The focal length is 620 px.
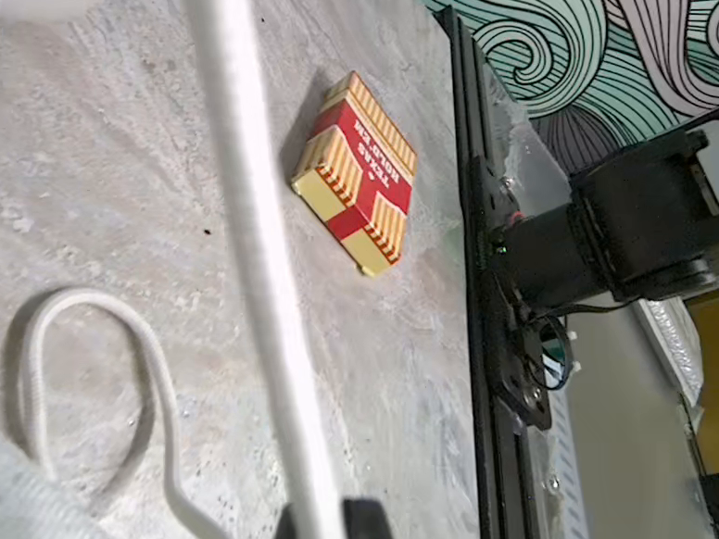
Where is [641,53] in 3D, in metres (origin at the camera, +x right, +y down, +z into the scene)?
(0.320, -0.233, 0.699)

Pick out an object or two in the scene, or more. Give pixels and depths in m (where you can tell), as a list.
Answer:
- taut white lace (225, 46)
- red-and-yellow box (358, 174): 0.315 m
- bench (80, 153): 0.203 m

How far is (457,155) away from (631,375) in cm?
34.1

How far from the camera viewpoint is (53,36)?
0.678 ft

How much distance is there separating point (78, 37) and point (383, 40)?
0.290 m

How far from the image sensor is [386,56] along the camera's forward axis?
0.457 meters

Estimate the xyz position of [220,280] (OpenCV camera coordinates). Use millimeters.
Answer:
(-54, 3, 240)

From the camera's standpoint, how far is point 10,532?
11.1 centimetres

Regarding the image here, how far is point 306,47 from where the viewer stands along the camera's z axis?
35.7 centimetres

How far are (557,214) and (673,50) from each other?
0.392 m

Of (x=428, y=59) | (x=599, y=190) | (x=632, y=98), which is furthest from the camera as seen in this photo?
(x=632, y=98)

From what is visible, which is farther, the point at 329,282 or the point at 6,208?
the point at 329,282

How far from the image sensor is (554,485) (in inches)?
16.38

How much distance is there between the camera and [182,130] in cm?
24.8

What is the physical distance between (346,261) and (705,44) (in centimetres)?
58.8

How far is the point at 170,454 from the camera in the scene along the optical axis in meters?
0.200

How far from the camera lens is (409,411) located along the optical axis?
0.321m

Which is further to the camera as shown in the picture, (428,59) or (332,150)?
(428,59)
